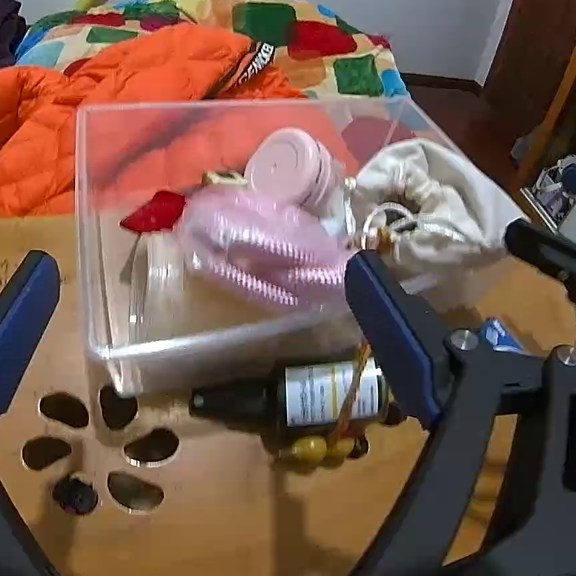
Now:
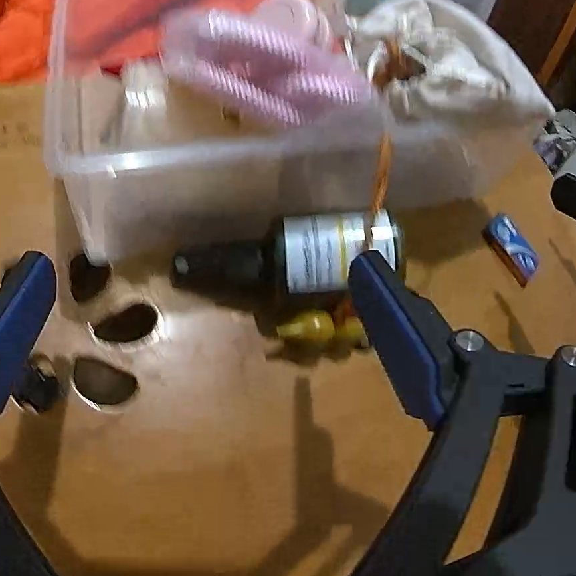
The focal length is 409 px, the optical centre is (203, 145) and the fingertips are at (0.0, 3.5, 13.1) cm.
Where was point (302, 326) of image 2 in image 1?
[300, 448]
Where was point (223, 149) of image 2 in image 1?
[231, 332]
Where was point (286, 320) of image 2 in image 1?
[286, 445]
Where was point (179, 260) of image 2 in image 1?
[196, 397]
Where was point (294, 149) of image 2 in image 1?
[292, 325]
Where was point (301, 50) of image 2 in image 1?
[301, 247]
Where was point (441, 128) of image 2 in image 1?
[430, 277]
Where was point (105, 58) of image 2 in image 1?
[121, 190]
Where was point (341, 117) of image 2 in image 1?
[332, 302]
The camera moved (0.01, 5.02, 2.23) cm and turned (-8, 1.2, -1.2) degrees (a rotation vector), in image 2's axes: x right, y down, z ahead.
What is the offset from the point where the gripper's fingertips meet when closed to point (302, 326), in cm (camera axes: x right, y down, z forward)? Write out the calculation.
Same point in image 1: (300, 448)
Lens distortion: too large to triangulate
Depth ≈ 14.6 cm
Right of the camera ≈ 3.9 cm
Down from the camera ≈ 7.1 cm
From the fingertips = (right, down, depth) - fingertips = (3.9, 7.1, 14.6) - (0.0, 3.5, 13.1) = (3.9, 3.6, 1.5) cm
Between the fingers? no
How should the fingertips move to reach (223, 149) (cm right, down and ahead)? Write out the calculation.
Same point in image 1: (231, 332)
Lens distortion: too large to triangulate
Depth ≈ 12.9 cm
Right of the camera = (x - centre x) * depth / focal length = (223 - 203) * 12.9 / 409 = 0.6 cm
Down from the camera = (y - centre y) * depth / focal length = (149 - 145) * 12.9 / 409 = 0.1 cm
From the fingertips = (right, down, depth) - fingertips = (0.6, 0.1, 12.9) - (0.0, 3.5, 13.1) = (0.6, -3.4, -0.2) cm
Between the fingers? no
